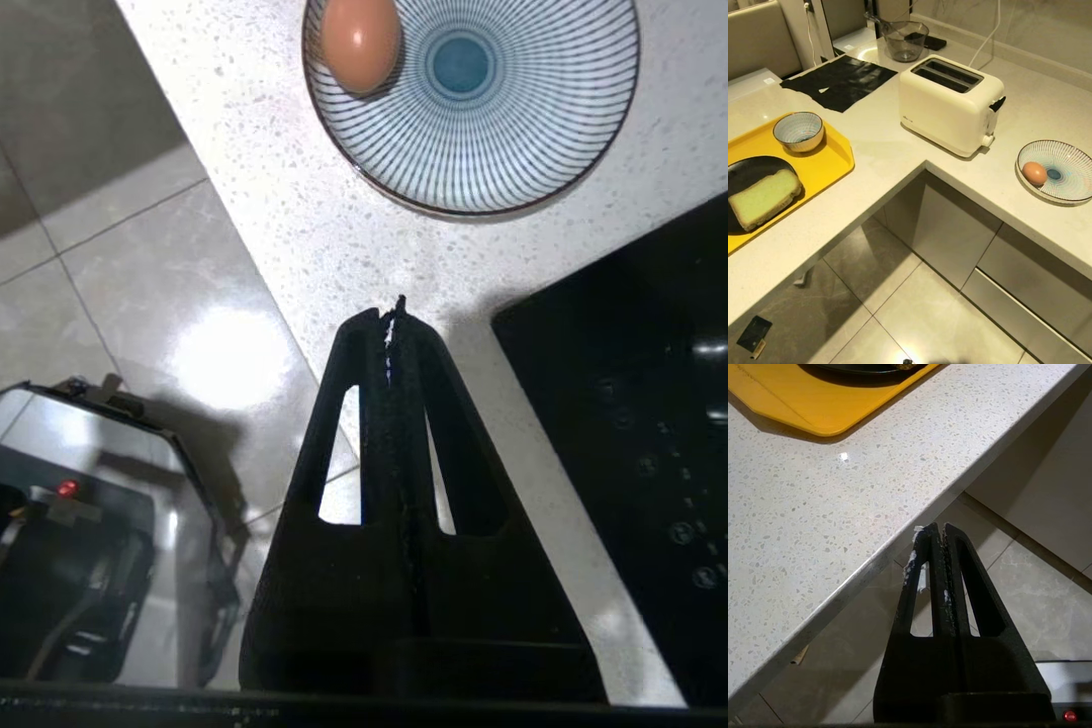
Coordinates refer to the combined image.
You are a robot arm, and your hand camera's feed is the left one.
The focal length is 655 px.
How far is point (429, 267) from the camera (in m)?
0.38
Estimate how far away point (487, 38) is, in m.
0.37
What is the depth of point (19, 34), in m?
1.17
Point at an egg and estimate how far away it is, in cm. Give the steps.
Position in the image: (360, 45)
Opposite edges: (321, 47), (399, 47)
Size in the image = 399 - 321 = 78 px
Physical size ≈ 4.0 cm
Distance = focal length * physical size / size in the image = 655 * 4.0 / 78 = 33.6 cm
